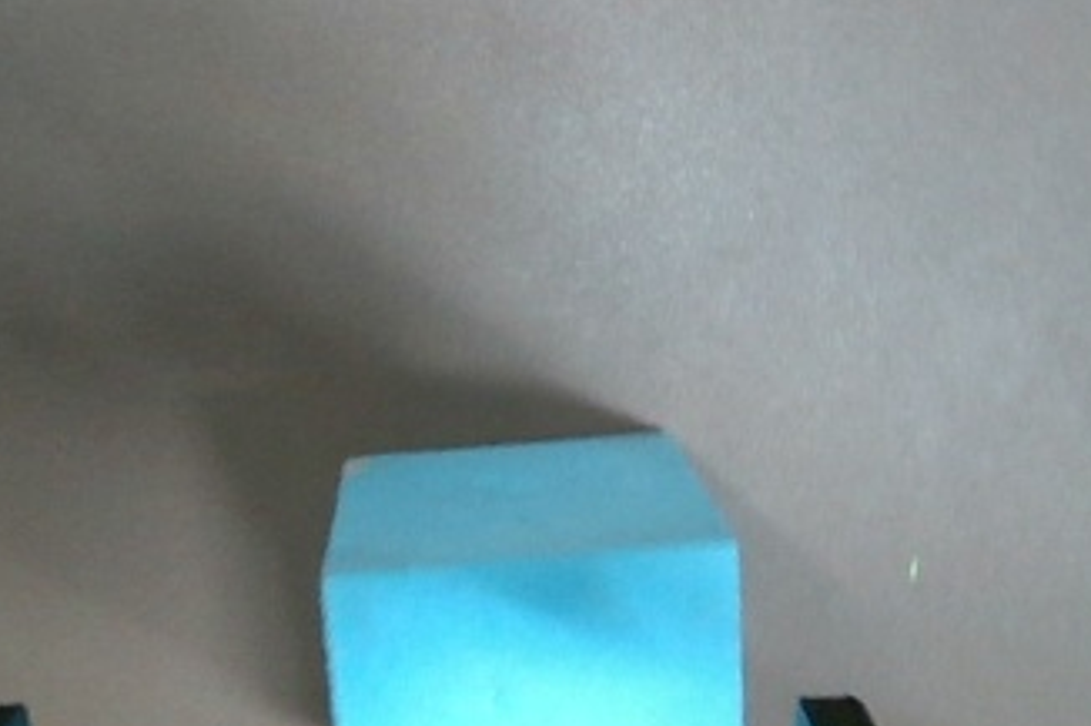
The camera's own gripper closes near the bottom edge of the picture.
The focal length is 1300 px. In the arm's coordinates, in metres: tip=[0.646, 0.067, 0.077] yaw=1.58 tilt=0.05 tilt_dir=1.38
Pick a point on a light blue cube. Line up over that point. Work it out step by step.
Light blue cube: at (530, 600)
Where the gripper would land: (418, 628)
Error right in the picture ~ 0.017 m
Error up in the picture ~ 0.004 m
Picture right, in the arm's axes = (cos(yaw), sin(yaw)) = (cos(1.58), sin(1.58)) = (-0.009, 1.000)
Picture up, in the arm's axes = (-sin(yaw), cos(yaw)) = (-1.000, -0.009)
Move = error right * picture right + error up * picture up = 0.017 * (-0.009, 1.000) + 0.004 * (-1.000, -0.009) = (-0.004, 0.017) m
New position = tip + move = (0.646, 0.067) + (-0.004, 0.017) = (0.642, 0.084) m
Distance to move = sqrt((-0.004)**2 + 0.017**2) = 0.017 m
Lined up before the move (within 0.02 m)? 0.017 < 0.02, so yes
